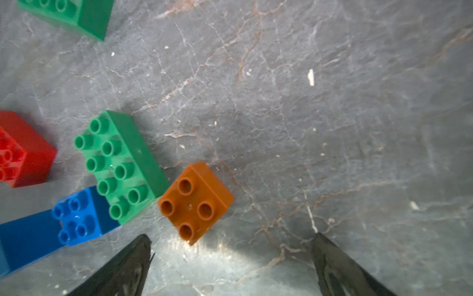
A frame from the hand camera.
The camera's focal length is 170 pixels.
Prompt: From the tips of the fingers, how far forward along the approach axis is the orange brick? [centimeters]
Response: 0.8 centimetres

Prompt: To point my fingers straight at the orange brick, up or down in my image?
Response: Up

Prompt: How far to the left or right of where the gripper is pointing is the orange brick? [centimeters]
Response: 2.0 centimetres left

